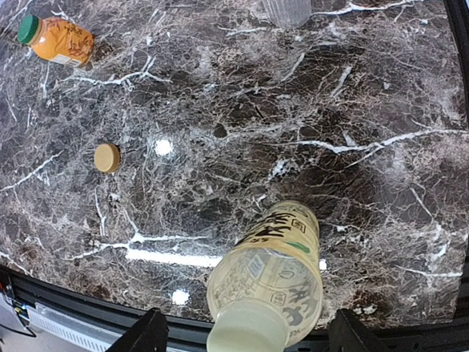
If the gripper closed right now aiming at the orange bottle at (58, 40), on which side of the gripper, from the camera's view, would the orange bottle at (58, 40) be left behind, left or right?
left

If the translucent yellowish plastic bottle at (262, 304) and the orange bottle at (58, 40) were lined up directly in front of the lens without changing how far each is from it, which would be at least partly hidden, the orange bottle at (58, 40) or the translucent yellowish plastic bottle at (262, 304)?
the orange bottle

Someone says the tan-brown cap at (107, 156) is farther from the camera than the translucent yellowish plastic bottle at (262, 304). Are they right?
yes

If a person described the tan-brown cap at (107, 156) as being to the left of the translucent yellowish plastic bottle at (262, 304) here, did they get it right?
yes

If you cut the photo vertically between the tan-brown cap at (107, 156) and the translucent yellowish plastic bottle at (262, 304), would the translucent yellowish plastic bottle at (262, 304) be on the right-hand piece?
yes

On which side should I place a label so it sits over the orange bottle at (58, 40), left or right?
left

